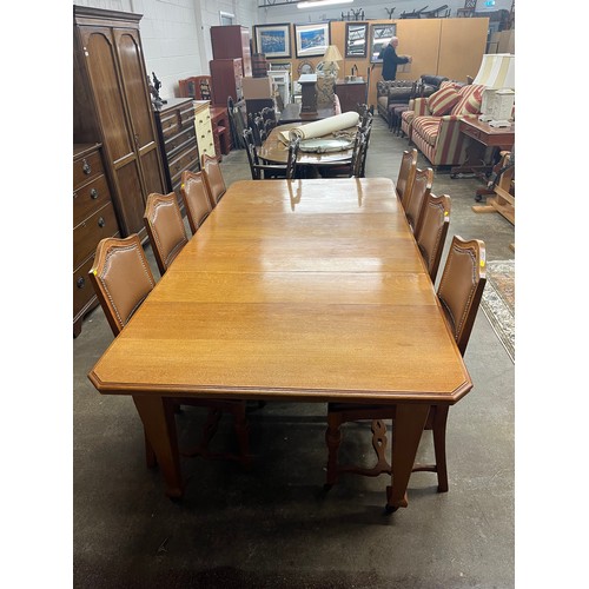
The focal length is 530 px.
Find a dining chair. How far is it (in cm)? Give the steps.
Location: (460, 325)
Edges: (328, 488), (483, 243)
Size in pixels = √((483 - 328)² + (488 - 243)²) = 290 px
True size ≈ 105.6 cm
Distance from the camera = focal length · true size / size in pixels = 530 · 105.6 / 290 = 193.0 cm
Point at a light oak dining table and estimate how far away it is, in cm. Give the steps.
Location: (293, 316)
Edges: (92, 369), (435, 295)
Size in pixels = √((435 - 92)² + (369 - 295)²) = 351 px
True size ≈ 125.7 cm
Distance from the camera = focal length · true size / size in pixels = 530 · 125.7 / 351 = 189.8 cm
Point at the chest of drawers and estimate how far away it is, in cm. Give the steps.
Location: (87, 224)
Edges: (75, 335), (92, 144)
Size in pixels = √((92 - 75)² + (335 - 144)²) = 192 px
True size ≈ 108.6 cm
Distance from the camera = focal length · true size / size in pixels = 530 · 108.6 / 192 = 299.8 cm
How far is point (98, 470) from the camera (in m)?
2.213
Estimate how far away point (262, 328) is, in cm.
182.5
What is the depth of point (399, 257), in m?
2.153
